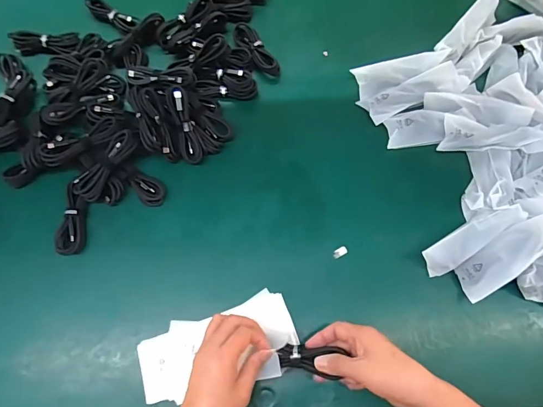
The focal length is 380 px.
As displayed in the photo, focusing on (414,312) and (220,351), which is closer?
(220,351)

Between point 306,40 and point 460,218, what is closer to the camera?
point 460,218

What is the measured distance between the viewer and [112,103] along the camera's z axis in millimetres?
594

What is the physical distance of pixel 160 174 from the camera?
1.904 feet

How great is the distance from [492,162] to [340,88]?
0.255 meters

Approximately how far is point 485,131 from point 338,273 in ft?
0.968

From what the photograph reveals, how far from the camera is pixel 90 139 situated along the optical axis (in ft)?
1.816

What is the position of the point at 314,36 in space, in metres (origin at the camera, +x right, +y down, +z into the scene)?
(0.075, -0.292, 0.665)

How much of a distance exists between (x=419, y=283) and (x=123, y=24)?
2.074 feet

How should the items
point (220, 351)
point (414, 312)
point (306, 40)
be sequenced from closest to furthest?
1. point (220, 351)
2. point (414, 312)
3. point (306, 40)

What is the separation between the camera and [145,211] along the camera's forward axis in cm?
55.8

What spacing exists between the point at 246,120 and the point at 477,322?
0.449 metres

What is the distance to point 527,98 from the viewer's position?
0.546 m

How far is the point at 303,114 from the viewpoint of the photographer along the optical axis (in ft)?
2.037

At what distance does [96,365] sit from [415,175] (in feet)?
1.675

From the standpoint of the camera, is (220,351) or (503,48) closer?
(220,351)

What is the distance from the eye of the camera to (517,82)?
55.1 cm

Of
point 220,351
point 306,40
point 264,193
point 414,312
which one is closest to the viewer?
point 220,351

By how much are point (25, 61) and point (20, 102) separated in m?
0.101

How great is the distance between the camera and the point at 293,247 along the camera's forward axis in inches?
21.33

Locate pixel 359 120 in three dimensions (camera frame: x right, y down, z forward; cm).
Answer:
(13.9, -13.0, 59.8)

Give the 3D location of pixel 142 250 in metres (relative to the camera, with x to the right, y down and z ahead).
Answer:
(-0.182, 0.066, 0.545)

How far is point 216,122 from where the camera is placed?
0.583 meters
